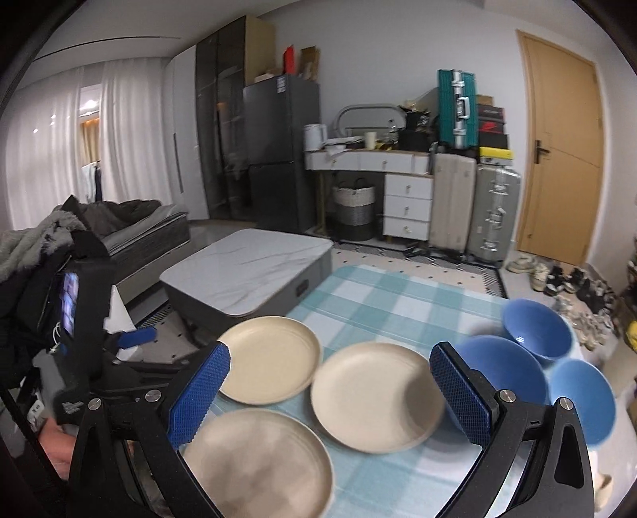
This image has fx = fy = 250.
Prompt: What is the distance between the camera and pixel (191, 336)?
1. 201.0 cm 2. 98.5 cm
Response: 2

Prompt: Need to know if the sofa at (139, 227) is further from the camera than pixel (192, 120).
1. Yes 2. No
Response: 2

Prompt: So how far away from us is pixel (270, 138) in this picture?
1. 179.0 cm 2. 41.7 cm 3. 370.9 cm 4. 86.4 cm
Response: 1

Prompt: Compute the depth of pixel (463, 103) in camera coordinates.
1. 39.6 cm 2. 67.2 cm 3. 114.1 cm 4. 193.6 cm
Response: 3

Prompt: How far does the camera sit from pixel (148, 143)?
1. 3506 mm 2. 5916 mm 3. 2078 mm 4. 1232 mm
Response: 3

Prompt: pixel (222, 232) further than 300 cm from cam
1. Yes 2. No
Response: 2

